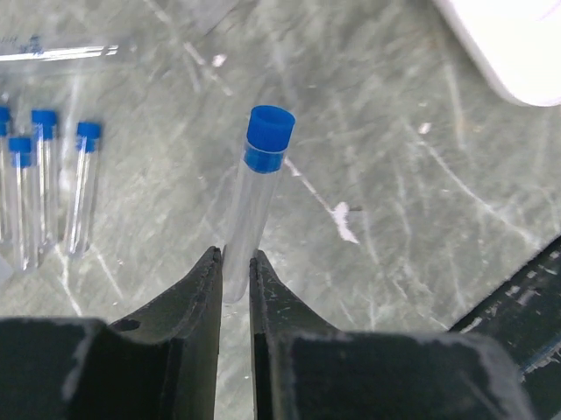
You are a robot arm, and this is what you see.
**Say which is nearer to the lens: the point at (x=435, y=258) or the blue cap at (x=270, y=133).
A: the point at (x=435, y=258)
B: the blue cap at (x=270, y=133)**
B: the blue cap at (x=270, y=133)

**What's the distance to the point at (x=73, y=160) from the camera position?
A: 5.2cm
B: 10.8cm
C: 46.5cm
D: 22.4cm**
D: 22.4cm

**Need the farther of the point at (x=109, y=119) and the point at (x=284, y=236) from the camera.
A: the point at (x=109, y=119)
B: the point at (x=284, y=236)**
B: the point at (x=284, y=236)

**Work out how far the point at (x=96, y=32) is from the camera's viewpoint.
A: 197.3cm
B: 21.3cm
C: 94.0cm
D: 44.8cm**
B: 21.3cm

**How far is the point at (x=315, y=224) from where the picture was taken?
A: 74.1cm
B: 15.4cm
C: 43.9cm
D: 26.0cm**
D: 26.0cm

